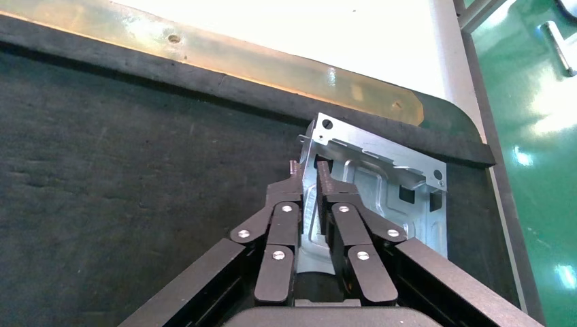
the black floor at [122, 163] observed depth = 18.0 cm
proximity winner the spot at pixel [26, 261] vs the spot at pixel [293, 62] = the spot at pixel [26, 261]
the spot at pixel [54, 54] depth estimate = 18.9 cm
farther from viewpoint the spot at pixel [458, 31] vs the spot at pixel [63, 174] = the spot at pixel [458, 31]
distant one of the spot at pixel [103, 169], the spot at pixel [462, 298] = the spot at pixel [103, 169]
